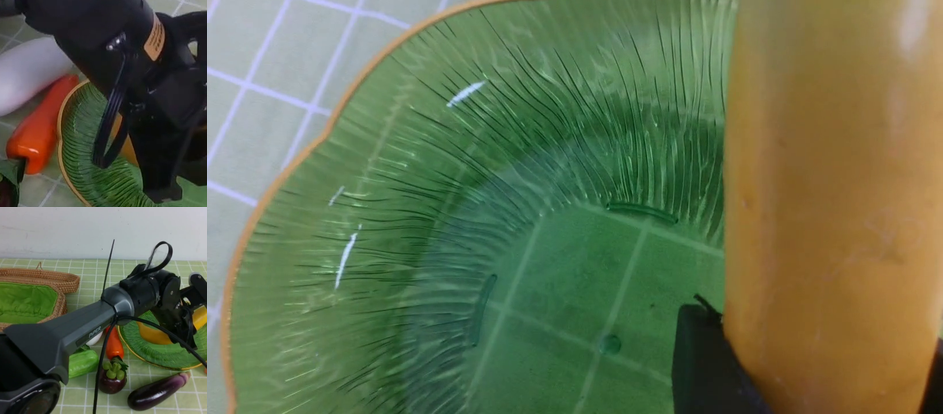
the half-hidden radish seen at (16, 75) camera distance - 0.61 m
nearest to cam (the spot at pixel (185, 93)|the spot at pixel (94, 204)) - The spot at pixel (185, 93)
the spot at pixel (161, 43) depth estimate - 0.41 m
the spot at pixel (171, 137) distance to camera - 0.44 m
shallower of the spot at pixel (183, 95) and the spot at pixel (52, 123) - The spot at pixel (183, 95)
the spot at pixel (52, 123) ↔ the half-hidden radish seen at (16, 75) distance - 0.07 m
